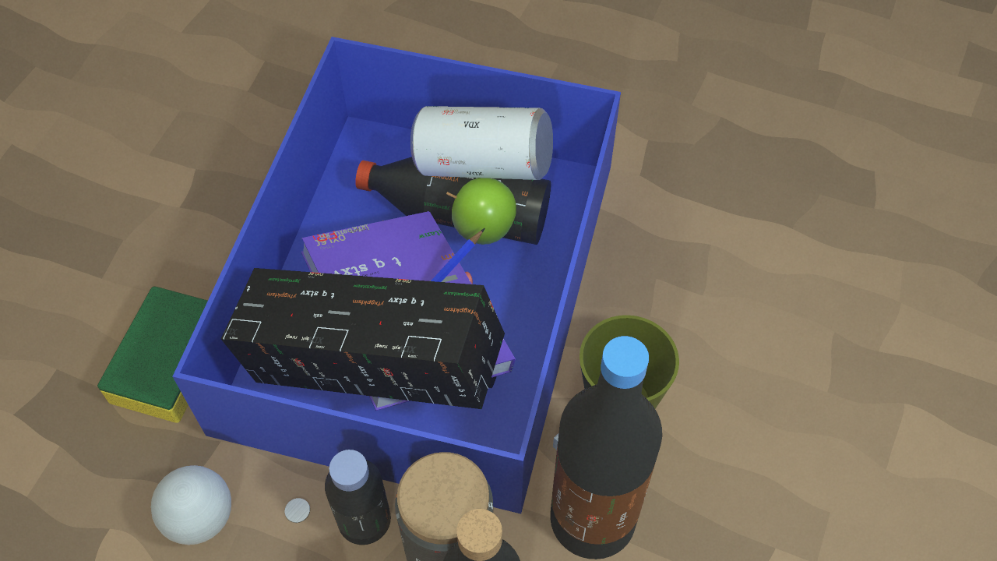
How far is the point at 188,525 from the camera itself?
904 millimetres

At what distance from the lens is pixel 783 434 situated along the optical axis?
1.00 m

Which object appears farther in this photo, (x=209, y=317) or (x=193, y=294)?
(x=193, y=294)

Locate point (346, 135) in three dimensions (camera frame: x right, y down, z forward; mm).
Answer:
(-167, -159, 1191)

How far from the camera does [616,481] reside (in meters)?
0.79

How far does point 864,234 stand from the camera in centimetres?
112.3

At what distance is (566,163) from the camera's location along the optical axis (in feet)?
3.84

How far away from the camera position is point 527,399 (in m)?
1.02

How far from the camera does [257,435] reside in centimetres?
96.9

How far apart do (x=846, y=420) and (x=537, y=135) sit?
1.280 feet

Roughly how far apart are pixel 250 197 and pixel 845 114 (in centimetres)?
65.7

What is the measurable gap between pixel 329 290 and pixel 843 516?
1.614 ft

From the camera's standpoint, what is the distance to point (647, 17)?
1.29 meters

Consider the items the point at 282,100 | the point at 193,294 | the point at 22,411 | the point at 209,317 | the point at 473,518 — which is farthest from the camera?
the point at 282,100

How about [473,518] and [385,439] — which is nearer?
[473,518]

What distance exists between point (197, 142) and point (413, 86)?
253mm

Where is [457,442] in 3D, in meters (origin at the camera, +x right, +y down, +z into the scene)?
(-0.033, 0.129, 0.872)
